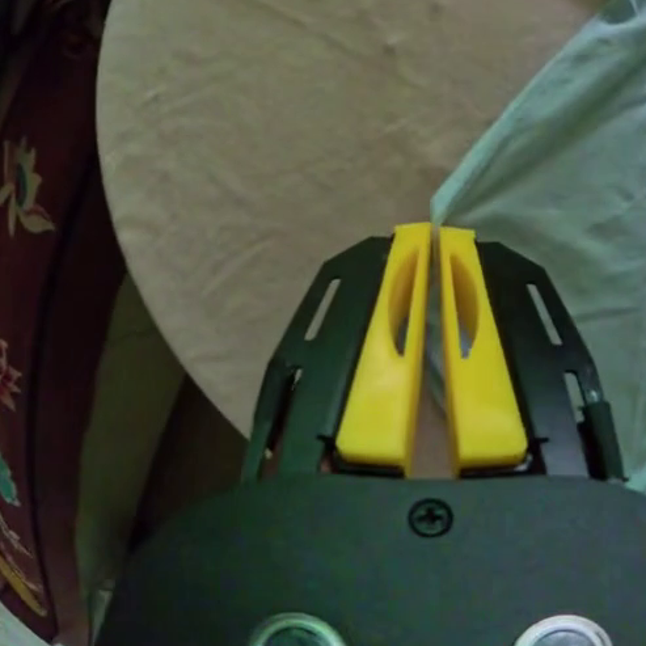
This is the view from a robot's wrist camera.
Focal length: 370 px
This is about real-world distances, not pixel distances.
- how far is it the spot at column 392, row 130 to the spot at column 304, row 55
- about 88 mm
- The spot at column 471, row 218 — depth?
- about 202 mm
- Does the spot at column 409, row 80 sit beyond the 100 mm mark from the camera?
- yes
